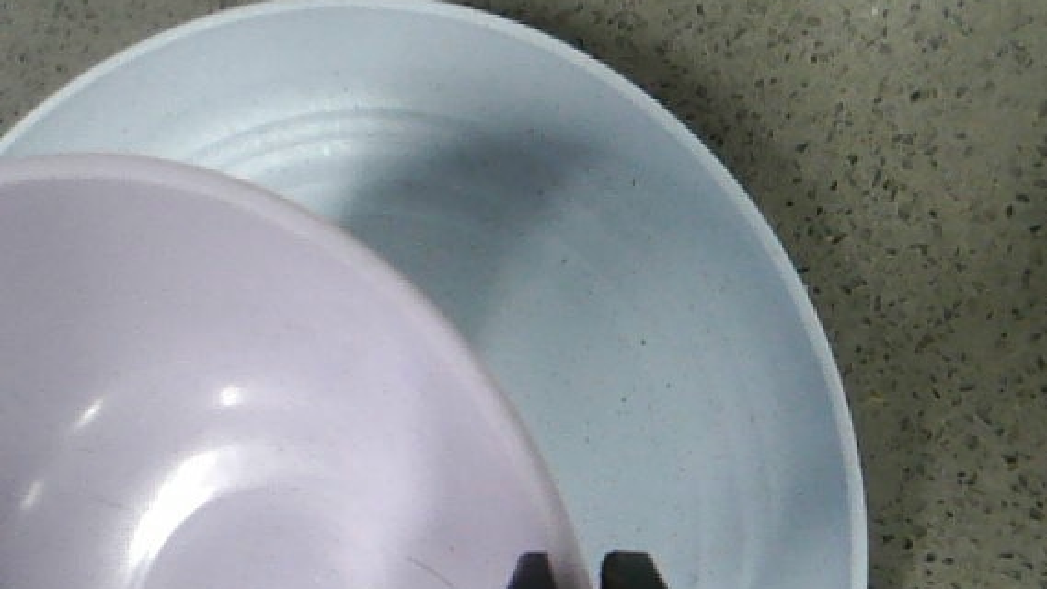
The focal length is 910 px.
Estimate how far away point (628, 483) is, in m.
0.190
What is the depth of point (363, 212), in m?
0.208
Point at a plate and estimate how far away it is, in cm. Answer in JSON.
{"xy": [622, 288], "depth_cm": 19.6}
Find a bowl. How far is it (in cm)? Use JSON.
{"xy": [276, 496], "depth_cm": 15.6}
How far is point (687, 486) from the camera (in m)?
0.189
